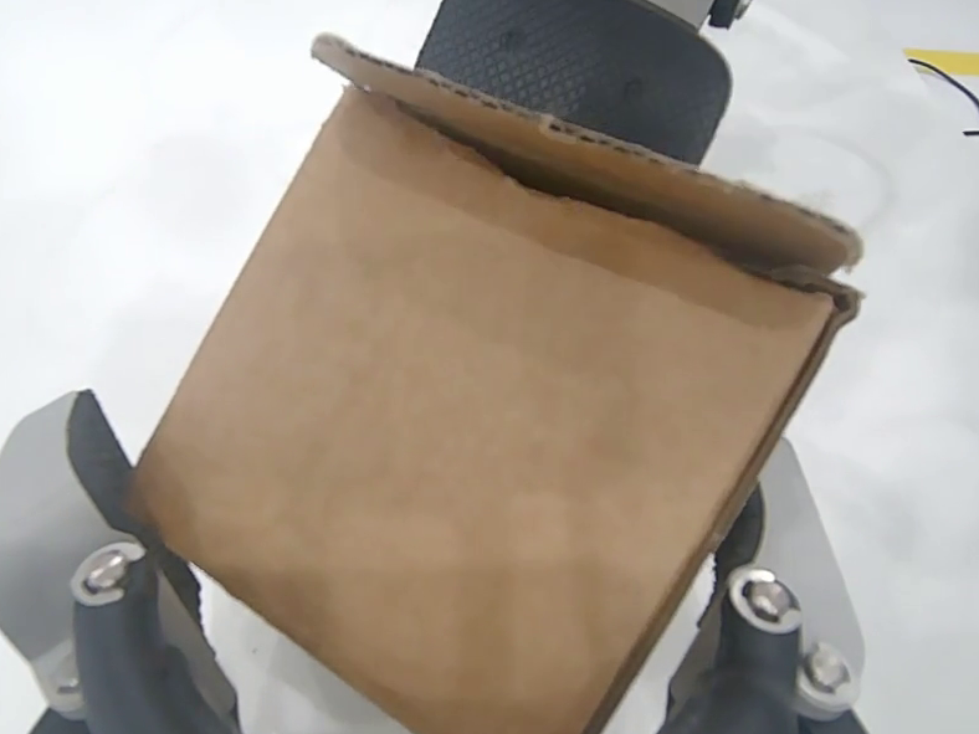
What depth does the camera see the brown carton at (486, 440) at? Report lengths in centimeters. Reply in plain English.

Looking through the camera, the brown carton at (486, 440) is about 8.9 centimeters away.

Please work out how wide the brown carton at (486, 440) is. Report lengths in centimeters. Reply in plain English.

The real width of the brown carton at (486, 440) is roughly 8.4 centimeters.

